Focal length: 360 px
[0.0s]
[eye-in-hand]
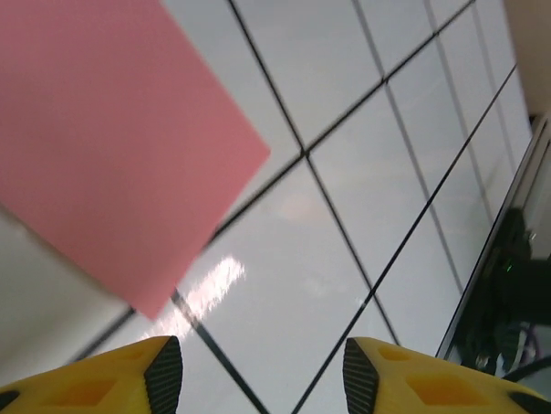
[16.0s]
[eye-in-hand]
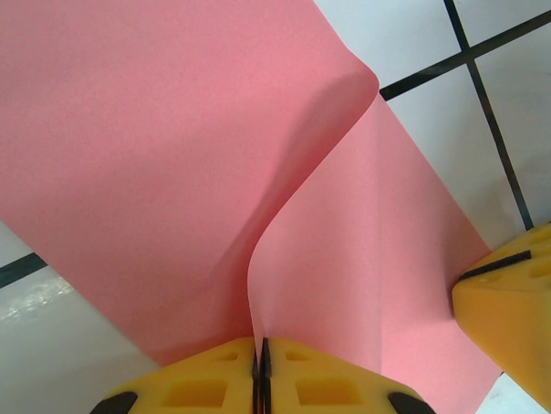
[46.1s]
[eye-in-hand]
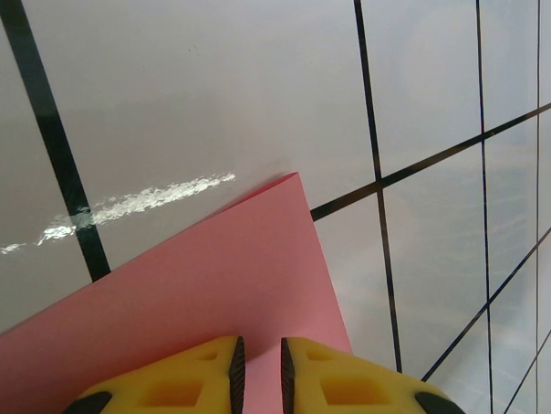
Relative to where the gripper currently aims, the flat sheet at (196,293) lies 0.6 in left and 0.7 in up.
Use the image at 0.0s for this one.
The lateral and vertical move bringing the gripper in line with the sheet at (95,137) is 2.3 in left and 1.7 in up.
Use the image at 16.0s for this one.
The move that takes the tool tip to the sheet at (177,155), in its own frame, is 0.8 in left, 1.9 in up and 0.7 in forward.
